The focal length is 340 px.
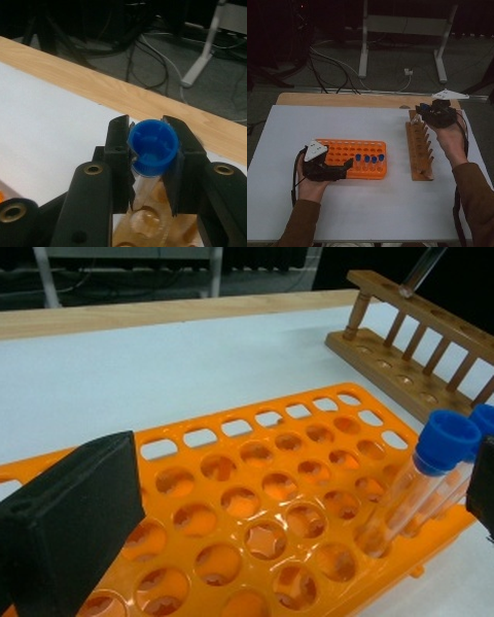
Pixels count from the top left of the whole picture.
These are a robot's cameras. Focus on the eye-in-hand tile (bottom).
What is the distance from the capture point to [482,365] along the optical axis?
0.414 meters

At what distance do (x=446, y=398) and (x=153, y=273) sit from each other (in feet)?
6.808

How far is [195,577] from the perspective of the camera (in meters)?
0.129

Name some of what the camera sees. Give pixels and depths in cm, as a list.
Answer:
- orange rack [269,501]: 15.8 cm

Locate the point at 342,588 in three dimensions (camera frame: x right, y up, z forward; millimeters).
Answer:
(39, -63, 133)

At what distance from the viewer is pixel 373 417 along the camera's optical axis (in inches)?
9.11

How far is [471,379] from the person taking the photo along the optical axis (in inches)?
14.98

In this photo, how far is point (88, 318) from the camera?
39.2 centimetres

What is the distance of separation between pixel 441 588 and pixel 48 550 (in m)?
0.211

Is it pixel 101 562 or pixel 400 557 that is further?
pixel 400 557

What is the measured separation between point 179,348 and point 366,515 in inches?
9.86

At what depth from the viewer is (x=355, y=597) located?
13.1 cm

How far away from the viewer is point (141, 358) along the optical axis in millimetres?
315

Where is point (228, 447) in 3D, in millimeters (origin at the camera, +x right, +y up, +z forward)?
(-9, -9, 181)

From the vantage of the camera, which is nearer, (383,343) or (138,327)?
(138,327)

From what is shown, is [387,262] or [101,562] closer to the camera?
[101,562]

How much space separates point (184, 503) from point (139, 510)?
64mm

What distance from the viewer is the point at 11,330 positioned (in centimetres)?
35.3
